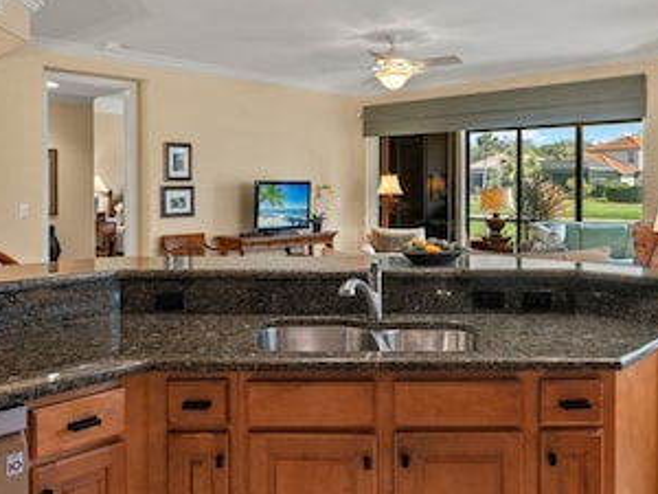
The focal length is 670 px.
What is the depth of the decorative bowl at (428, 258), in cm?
285.2
